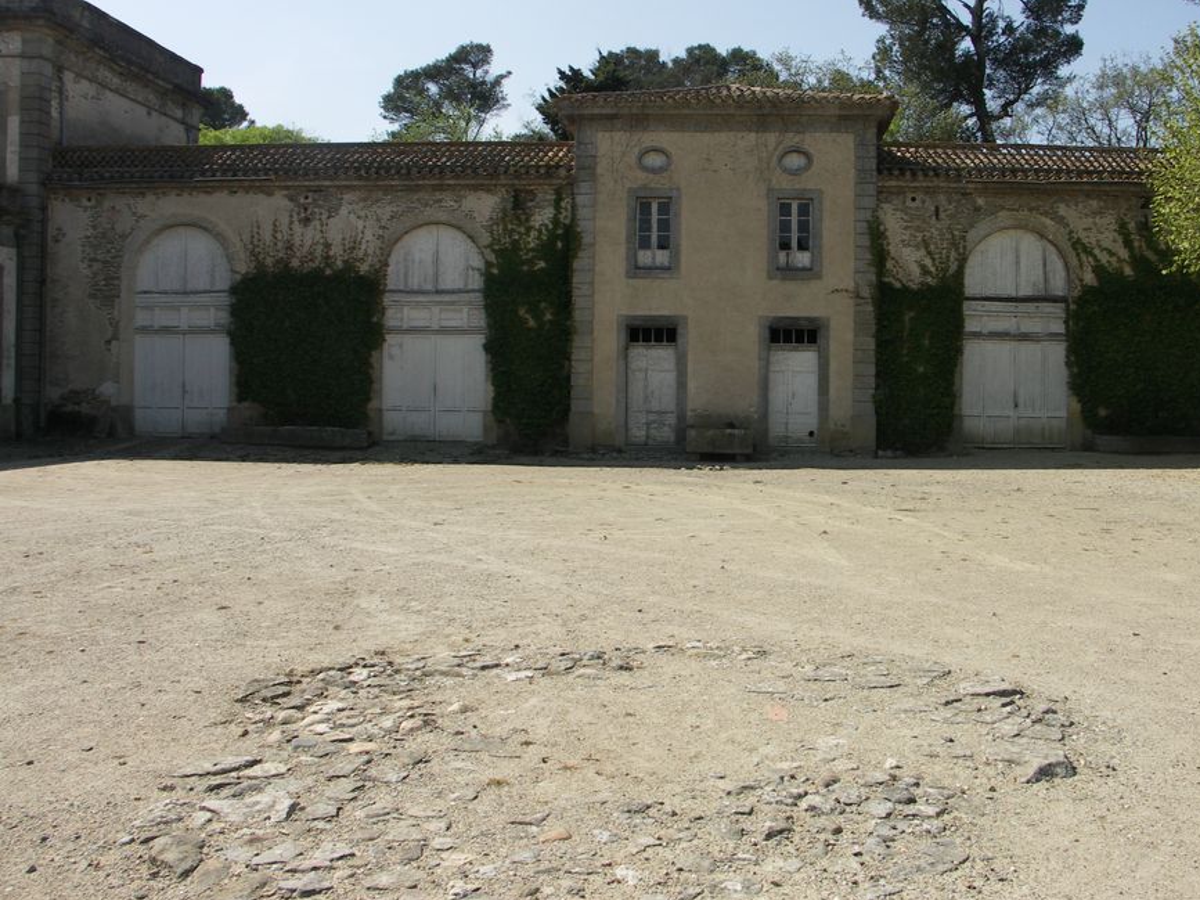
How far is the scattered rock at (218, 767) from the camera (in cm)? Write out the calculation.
Endpoints: (176, 777), (261, 758)
True size: about 32.6 cm
Size in the image = sqrt((261 - 176)^2 + (777 - 758)^2) = 87 px
Focal length: about 1080 px
Distance from the camera = focal length * true size / size in the image = 1080 * 32.6 / 87 = 404.7 cm
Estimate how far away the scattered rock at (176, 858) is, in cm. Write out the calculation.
Endpoints: (148, 856), (203, 856)
True size: about 17.3 cm
Size in the image = 203 - 148 = 55 px
Distance from the camera = focal length * true size / size in the image = 1080 * 17.3 / 55 = 339.7 cm
